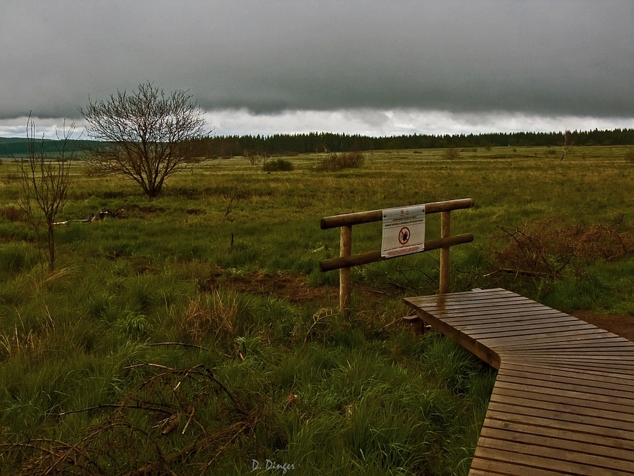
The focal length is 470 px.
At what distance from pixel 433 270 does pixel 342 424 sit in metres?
4.99

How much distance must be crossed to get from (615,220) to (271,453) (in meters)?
12.0

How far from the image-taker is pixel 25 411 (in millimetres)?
3328

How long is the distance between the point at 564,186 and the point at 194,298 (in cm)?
2245

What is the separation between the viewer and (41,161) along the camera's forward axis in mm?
6293

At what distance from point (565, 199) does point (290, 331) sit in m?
16.4

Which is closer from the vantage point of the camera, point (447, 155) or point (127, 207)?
point (127, 207)

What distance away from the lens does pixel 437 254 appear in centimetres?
892

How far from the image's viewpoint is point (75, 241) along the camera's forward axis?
10.3 metres

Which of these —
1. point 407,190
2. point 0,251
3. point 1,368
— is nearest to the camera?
point 1,368

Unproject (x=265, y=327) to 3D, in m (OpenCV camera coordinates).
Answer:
(-0.55, 0.96, 5.06)

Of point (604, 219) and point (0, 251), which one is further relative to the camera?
point (604, 219)

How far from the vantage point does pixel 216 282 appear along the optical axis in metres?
7.51

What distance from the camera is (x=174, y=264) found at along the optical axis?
810 centimetres

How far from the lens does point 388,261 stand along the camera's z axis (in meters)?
8.05

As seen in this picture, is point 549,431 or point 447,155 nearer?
point 549,431

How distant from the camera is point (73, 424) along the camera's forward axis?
316 cm

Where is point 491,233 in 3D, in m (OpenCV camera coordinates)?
(4.29, -0.10, 11.48)

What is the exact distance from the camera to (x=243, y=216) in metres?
14.4

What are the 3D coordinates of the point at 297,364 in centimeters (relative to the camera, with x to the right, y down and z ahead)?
(-17, 111, 411)

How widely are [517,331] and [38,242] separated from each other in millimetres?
7483

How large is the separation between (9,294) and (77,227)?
5936 mm

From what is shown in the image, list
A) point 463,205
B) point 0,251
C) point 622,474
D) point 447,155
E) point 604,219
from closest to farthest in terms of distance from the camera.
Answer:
1. point 622,474
2. point 463,205
3. point 0,251
4. point 604,219
5. point 447,155
